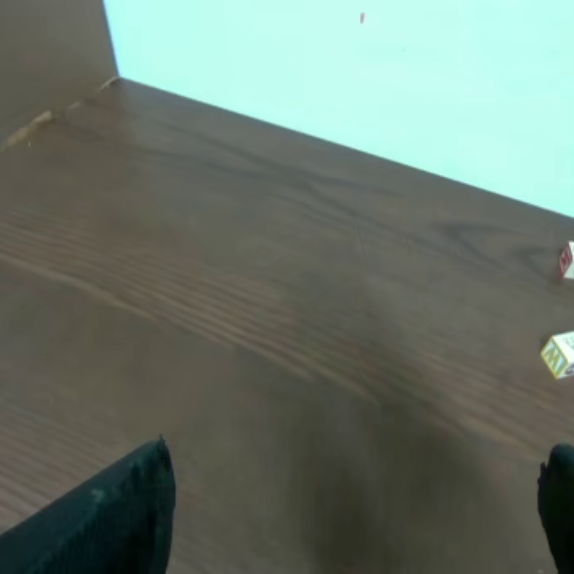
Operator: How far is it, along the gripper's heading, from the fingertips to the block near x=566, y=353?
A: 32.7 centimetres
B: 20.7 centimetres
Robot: A
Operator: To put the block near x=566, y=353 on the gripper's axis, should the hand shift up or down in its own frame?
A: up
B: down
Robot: B
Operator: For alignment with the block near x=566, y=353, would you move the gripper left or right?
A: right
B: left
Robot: A
